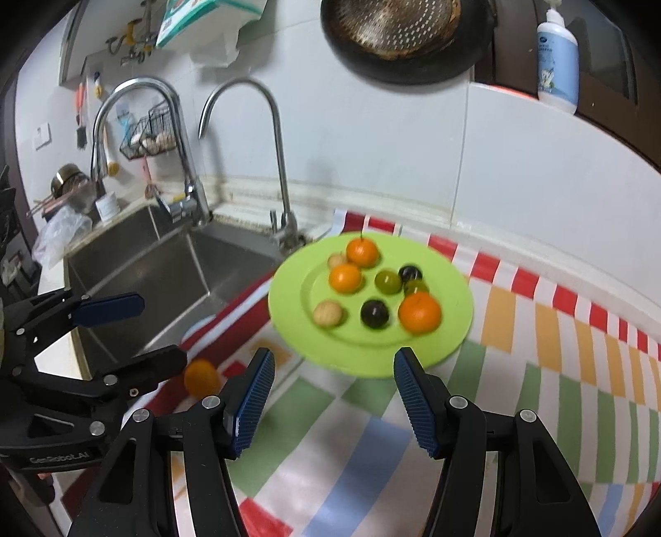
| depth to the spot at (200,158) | 53 cm. |
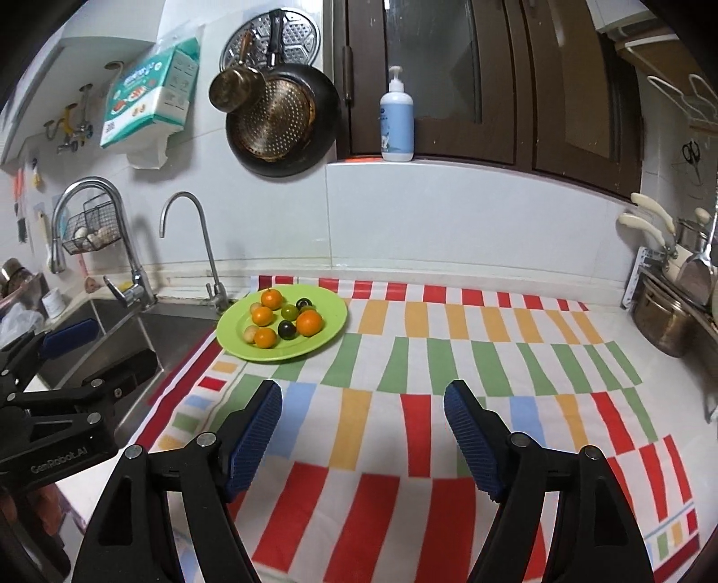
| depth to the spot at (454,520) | 18 cm. |
